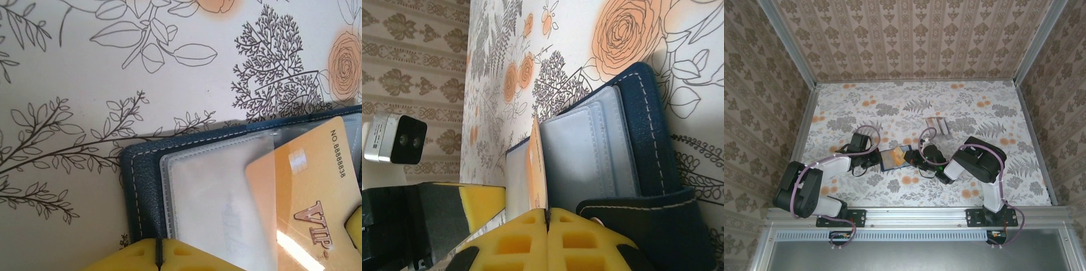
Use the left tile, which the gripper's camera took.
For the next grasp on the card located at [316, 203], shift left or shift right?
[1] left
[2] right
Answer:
2
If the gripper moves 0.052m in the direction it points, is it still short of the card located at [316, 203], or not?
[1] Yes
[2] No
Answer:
2
